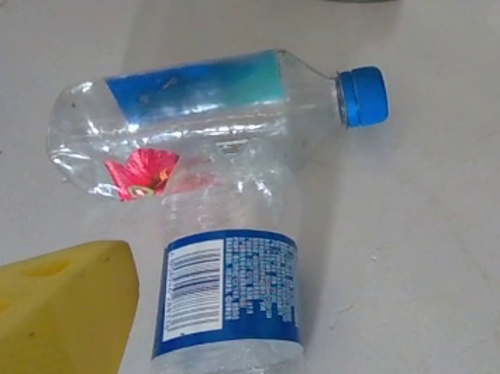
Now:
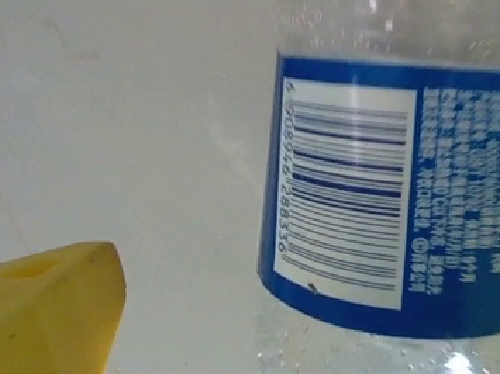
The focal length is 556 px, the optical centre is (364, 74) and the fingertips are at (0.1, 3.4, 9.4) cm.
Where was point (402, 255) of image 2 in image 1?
[221, 304]
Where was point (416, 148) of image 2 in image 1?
[224, 260]
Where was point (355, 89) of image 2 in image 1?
[198, 243]
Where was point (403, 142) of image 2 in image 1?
[219, 259]
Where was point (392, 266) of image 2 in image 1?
[217, 310]
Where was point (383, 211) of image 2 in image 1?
[212, 288]
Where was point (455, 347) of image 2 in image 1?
[246, 344]
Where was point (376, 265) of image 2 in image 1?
[210, 311]
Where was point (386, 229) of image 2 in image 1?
[213, 295]
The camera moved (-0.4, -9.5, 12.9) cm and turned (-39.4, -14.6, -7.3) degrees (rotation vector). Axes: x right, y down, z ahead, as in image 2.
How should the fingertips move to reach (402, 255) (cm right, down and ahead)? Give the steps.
In image 1: (221, 304)
Lens distortion: small
With the camera's turn undone = (221, 304) rotated by (39.4, 14.6, 7.3) degrees = (371, -107)
Parallax in y = -107 - 255 = -362 px
Pixels from centre = -107 - 74 = -181 px
Depth = (focal length * move down - pixels from centre * move ahead) / parallax = (556 * (-9.5) - (-181) * 12.9) / (-362) = (-5282 - (-2334.9)) / (-362) = -2947.1 / (-362) = 8.1 cm
Right of the camera = (x - centre x) * depth / focal length = (402 - 364) * 8.1 / 556 = 0.6 cm
Down from the camera = (y - centre y) * depth / focal length = (255 - 74) * 8.1 / 556 = 2.6 cm
From the fingertips = (right, down, depth) - fingertips = (0.6, 2.6, 8.1) - (0.1, 3.4, 9.4) = (0.5, -0.8, -1.3) cm
Between the fingers? maybe
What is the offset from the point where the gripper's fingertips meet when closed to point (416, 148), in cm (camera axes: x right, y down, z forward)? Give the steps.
In image 1: (224, 260)
Lens distortion: small
With the camera's turn undone = (224, 260) rotated by (39.4, 14.6, 7.3) degrees = (376, -149)
Parallax in y = -149 - 148 = -297 px
Pixels from centre = -149 - 74 = -223 px
Depth = (focal length * move down - pixels from centre * move ahead) / parallax = (556 * (-9.5) - (-223) * 12.9) / (-297) = (-5282 - (-2876.7)) / (-297) = -2405.3 / (-297) = 8.1 cm
Right of the camera = (x - centre x) * depth / focal length = (416 - 364) * 8.1 / 556 = 0.8 cm
Down from the camera = (y - centre y) * depth / focal length = (148 - 74) * 8.1 / 556 = 1.1 cm
From the fingertips = (right, down, depth) - fingertips = (0.8, 1.1, 8.1) - (0.1, 3.4, 9.4) = (0.7, -2.3, -1.3) cm
Between the fingers? no
